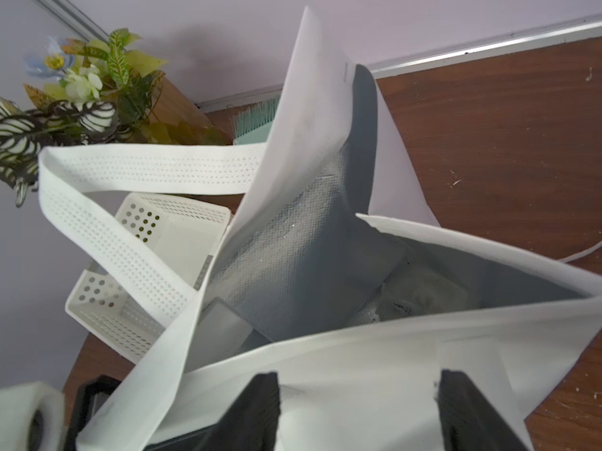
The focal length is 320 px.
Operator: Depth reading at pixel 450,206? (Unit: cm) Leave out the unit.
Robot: 38.5
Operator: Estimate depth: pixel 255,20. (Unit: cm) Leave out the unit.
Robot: 54.4
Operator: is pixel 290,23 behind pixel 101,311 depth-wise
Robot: No
